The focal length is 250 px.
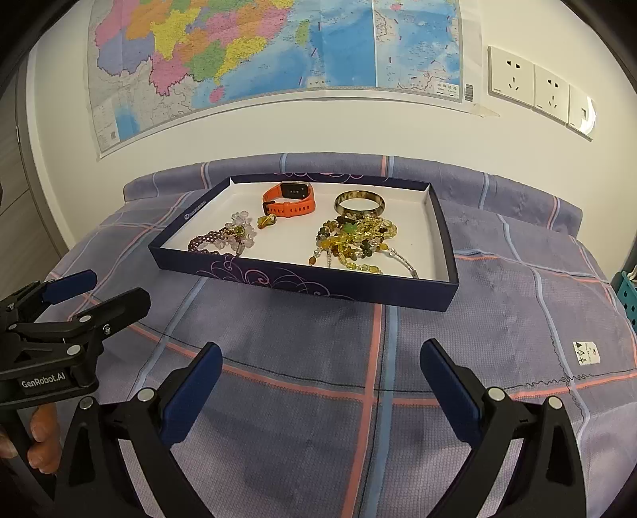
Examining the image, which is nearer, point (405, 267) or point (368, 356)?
point (368, 356)

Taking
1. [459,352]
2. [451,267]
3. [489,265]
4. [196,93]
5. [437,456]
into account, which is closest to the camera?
[437,456]

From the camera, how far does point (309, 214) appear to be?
0.28 meters

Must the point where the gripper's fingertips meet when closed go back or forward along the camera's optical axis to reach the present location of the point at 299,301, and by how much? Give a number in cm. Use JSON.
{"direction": "forward", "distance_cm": 6.2}

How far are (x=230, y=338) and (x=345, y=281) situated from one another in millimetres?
95

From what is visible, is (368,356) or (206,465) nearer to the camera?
(206,465)

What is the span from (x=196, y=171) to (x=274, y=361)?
0.43m

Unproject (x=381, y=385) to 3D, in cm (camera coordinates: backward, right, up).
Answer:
(-13.6, 3.8, -6.7)

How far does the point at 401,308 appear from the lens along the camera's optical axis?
179 mm

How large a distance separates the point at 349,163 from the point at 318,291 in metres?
0.25

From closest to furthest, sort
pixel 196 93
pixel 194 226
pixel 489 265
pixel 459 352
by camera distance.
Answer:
1. pixel 459 352
2. pixel 489 265
3. pixel 194 226
4. pixel 196 93

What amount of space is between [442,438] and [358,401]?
57 millimetres

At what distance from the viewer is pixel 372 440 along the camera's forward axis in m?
0.11

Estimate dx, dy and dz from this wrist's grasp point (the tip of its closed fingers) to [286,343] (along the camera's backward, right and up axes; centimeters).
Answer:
(-3.4, -2.4, -1.0)

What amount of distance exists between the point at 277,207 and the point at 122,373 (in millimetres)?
240

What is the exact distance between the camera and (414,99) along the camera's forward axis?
27.4 cm

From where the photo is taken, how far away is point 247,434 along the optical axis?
0.383ft

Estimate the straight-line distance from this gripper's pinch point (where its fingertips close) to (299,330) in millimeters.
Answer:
45

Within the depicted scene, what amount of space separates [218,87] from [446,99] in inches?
14.99

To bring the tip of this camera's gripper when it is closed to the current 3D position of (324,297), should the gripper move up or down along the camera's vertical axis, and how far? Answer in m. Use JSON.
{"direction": "up", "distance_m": 0.020}

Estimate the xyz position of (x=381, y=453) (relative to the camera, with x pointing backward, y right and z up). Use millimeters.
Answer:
(-104, 34, -96)

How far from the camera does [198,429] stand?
0.12 meters

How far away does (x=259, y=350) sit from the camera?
16.0cm

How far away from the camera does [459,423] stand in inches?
2.54

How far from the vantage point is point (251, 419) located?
124mm

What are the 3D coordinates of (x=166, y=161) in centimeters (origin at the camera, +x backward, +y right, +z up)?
(-43.4, -34.9, 26.1)

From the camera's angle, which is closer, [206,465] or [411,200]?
[206,465]
